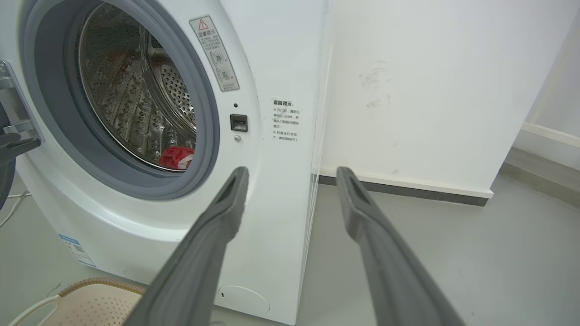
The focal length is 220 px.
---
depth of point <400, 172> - 89.5 centimetres
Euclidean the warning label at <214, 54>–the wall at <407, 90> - 71.2 centimetres
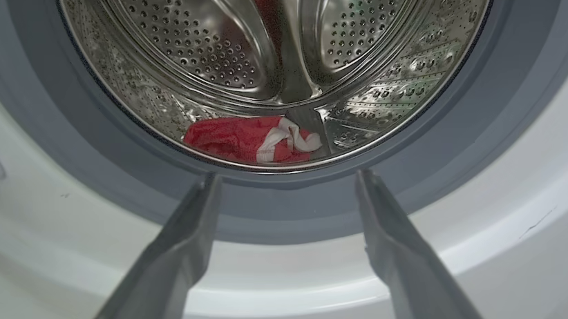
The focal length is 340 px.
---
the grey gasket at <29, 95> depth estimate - 19.0 centimetres
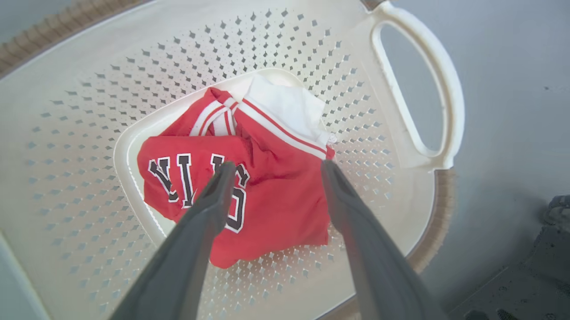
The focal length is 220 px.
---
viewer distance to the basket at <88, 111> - 19.1 centimetres
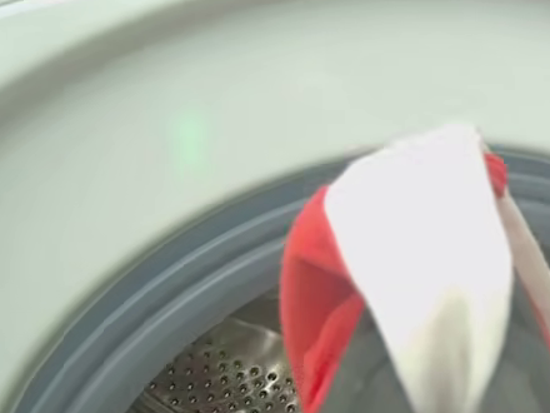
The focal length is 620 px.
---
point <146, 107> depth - 20.7 centimetres
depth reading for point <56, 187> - 21.5 centimetres
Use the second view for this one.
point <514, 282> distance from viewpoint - 32.0 centimetres
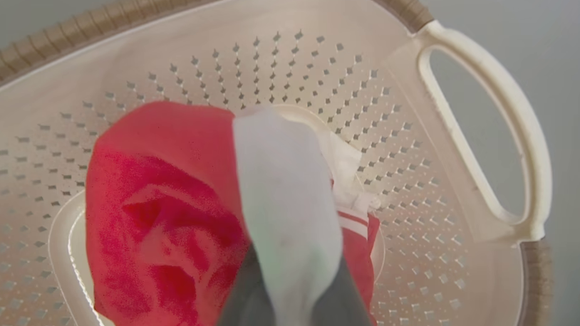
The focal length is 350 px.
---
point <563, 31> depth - 36.0 centimetres
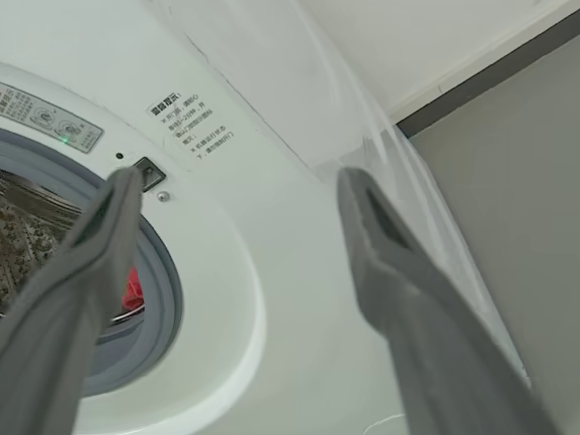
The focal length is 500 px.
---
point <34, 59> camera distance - 26.4 centimetres
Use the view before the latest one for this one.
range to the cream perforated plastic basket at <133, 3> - 15.7 centimetres
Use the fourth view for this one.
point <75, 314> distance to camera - 22.9 centimetres
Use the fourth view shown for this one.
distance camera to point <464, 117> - 20.6 centimetres
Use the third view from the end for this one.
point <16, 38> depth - 18.9 centimetres
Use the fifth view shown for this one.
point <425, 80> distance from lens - 20.6 centimetres
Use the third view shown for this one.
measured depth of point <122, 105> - 21.2 centimetres
